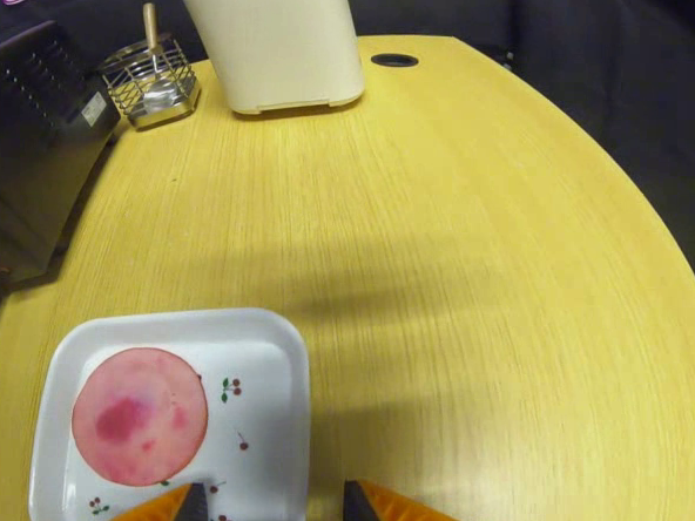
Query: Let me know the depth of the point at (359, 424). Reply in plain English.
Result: From the viewpoint of this photo, the point at (359, 424) is 15.9 cm away.
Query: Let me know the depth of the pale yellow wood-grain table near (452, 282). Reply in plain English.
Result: From the viewpoint of this photo, the pale yellow wood-grain table near (452, 282) is 20.6 cm away.
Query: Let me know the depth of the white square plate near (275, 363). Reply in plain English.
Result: From the viewpoint of this photo, the white square plate near (275, 363) is 18.1 cm away.
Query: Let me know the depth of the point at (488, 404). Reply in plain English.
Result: From the viewpoint of this photo, the point at (488, 404) is 16.1 cm away.
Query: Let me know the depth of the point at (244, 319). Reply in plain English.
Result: From the viewpoint of this photo, the point at (244, 319) is 19.1 cm away.
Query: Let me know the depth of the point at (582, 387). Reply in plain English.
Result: From the viewpoint of this photo, the point at (582, 387) is 16.1 cm away.
